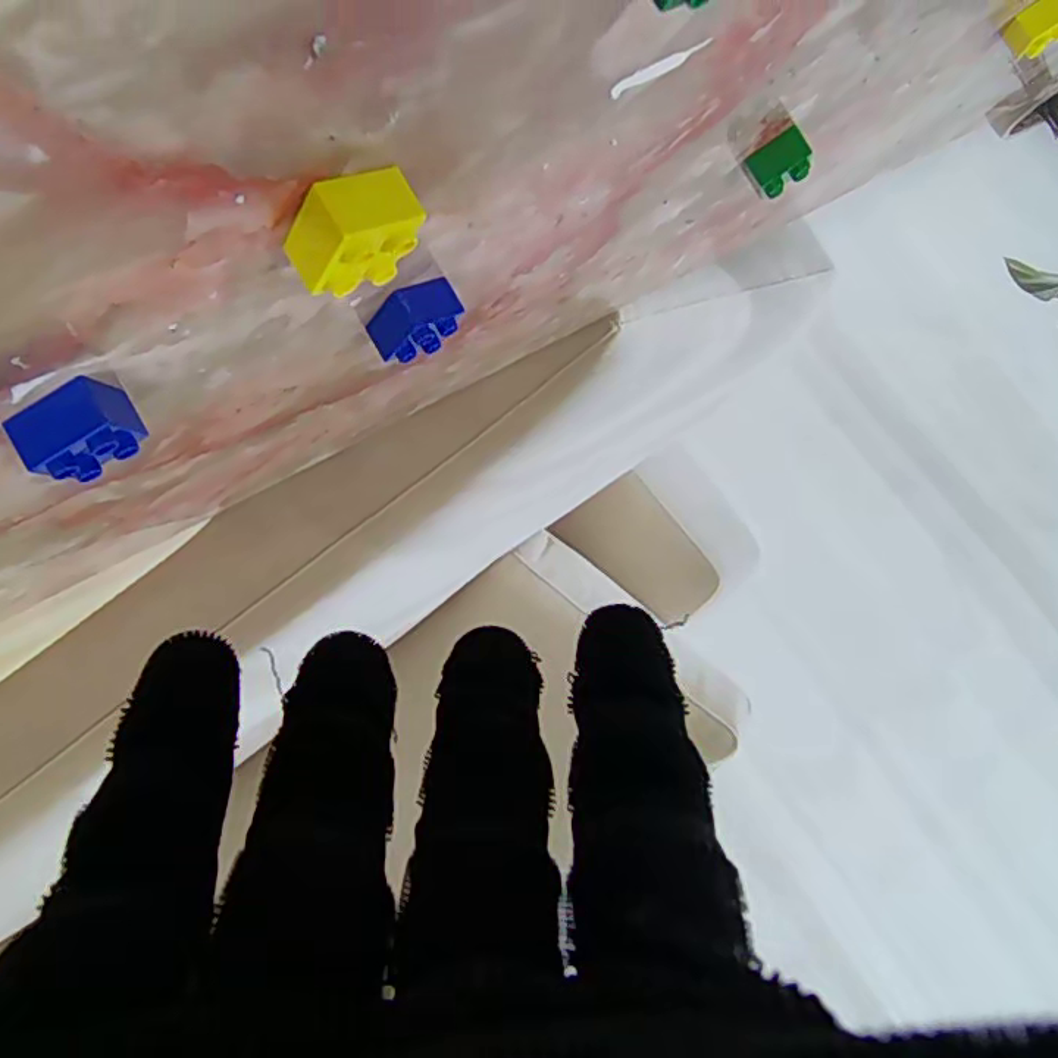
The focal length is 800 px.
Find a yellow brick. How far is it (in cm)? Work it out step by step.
Position in the image: (362, 210)
Edges: (286, 253), (424, 211)
Apparent size = sqrt((424 - 286)^2 + (253 - 211)^2) = 144 px
Real size: about 4.5 cm
Distance from the camera = focal length * real size / apparent size = 800 * 4.5 / 144 = 25.0 cm
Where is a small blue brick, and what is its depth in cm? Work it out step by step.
Position in the image: (74, 431)
Edges: (52, 391), (102, 473)
Apparent size = sqrt((102 - 52)^2 + (473 - 391)^2) = 96 px
Real size: about 3.4 cm
Distance from the camera = focal length * real size / apparent size = 800 * 3.4 / 96 = 28.3 cm
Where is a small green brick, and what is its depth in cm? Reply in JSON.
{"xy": [779, 159], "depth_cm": 45.2}
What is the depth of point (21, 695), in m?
0.507
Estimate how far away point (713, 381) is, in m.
0.690
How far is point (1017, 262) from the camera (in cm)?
82.8
